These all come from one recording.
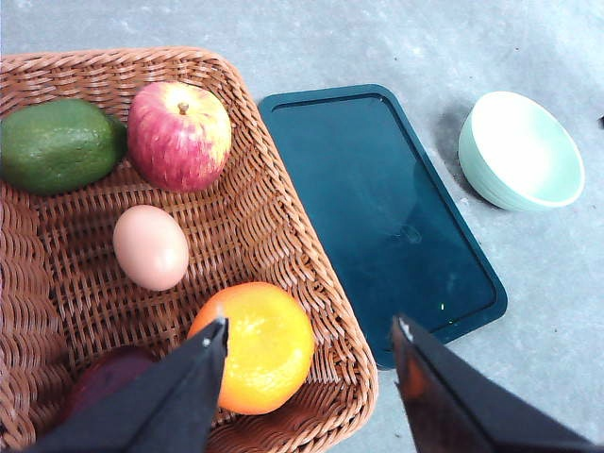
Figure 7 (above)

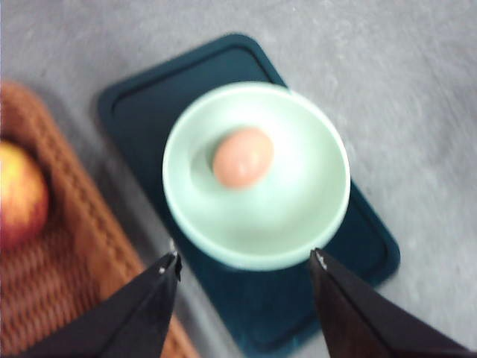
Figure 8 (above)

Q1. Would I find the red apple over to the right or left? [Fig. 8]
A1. left

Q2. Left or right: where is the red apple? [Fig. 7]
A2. left

